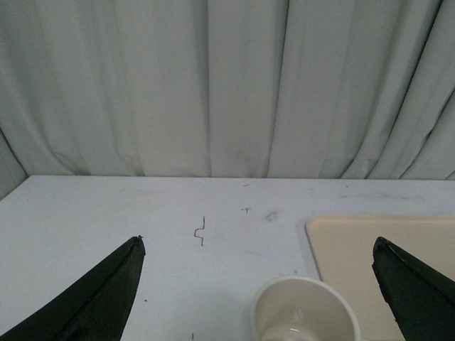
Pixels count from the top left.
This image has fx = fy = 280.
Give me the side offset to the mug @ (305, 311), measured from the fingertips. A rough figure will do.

Just about 8 cm to the right.

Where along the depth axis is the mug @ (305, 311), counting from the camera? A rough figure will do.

It's about 31 cm away.

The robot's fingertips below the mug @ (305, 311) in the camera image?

No.

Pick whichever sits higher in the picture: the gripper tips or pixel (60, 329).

The gripper tips are higher in the picture.

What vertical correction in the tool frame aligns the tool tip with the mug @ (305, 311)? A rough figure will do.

Should be 21 cm down.

